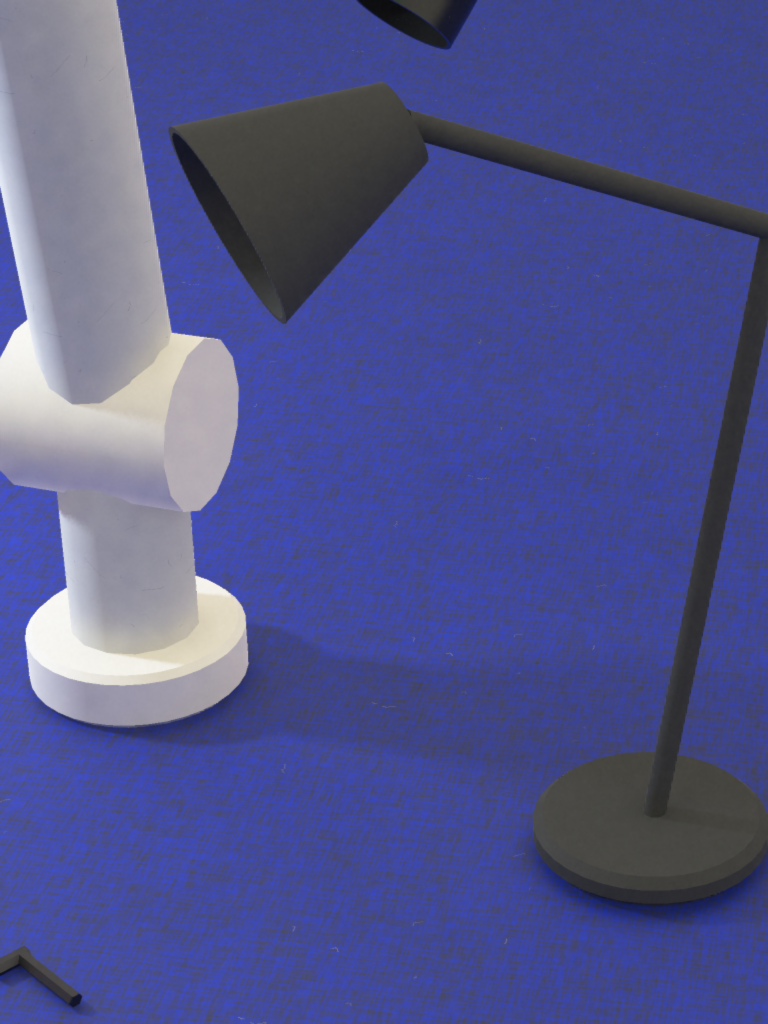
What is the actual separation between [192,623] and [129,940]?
24.8cm

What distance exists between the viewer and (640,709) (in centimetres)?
148.9

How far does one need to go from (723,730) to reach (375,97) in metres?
0.498

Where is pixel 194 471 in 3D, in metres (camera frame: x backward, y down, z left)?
(-1.444, -0.022, 0.105)

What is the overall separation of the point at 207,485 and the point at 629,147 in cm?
92.8

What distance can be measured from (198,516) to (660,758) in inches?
18.25

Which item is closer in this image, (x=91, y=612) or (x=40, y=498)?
(x=91, y=612)

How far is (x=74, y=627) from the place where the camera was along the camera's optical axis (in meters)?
1.510

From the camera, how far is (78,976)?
4.241 feet

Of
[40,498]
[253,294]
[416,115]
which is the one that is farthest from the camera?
[253,294]

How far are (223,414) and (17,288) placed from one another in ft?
2.060

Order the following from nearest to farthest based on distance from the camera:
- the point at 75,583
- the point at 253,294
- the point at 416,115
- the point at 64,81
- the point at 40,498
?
the point at 416,115 → the point at 64,81 → the point at 75,583 → the point at 40,498 → the point at 253,294

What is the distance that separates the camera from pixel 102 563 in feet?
4.814

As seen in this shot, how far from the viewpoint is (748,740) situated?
4.781 feet

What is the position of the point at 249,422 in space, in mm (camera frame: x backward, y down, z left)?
(-1830, -63, 94)

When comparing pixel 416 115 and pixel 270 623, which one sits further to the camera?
pixel 270 623

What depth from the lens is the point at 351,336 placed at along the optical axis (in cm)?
195.2

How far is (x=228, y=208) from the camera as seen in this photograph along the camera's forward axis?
1.171 metres

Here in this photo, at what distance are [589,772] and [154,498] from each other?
0.279 meters

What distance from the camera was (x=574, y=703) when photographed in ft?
4.910

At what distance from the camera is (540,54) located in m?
2.512

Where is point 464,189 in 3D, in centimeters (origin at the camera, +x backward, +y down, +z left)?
(-220.8, -27.2, -6.8)

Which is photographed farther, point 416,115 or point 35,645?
point 35,645
